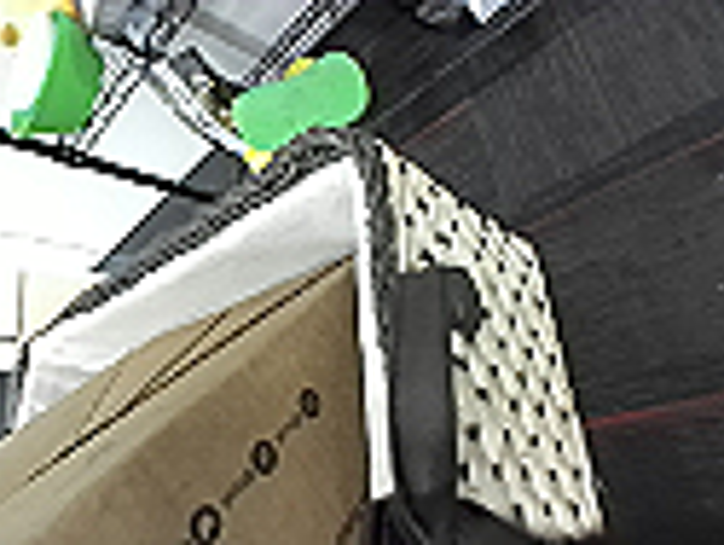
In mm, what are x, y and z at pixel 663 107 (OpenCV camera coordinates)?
(443, -243, 763)

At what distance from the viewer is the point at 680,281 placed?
0.715 m

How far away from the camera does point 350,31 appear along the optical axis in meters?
1.141

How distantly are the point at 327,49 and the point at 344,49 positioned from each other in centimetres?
4.7

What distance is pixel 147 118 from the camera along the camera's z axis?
4.381ft

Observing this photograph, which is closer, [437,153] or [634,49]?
[634,49]

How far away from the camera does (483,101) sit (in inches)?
38.57

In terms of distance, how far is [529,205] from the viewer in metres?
0.879

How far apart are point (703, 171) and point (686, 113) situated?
0.093 meters

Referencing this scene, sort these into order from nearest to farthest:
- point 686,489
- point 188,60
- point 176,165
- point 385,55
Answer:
point 686,489, point 188,60, point 385,55, point 176,165

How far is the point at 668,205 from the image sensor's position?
73.6 cm

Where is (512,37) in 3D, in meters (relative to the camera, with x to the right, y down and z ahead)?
(0.280, -0.437, 0.957)

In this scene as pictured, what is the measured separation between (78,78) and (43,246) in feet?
4.194

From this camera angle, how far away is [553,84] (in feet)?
2.915

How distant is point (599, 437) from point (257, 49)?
1.045 meters

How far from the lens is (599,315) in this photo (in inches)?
30.39

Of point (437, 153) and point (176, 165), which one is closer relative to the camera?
point (437, 153)
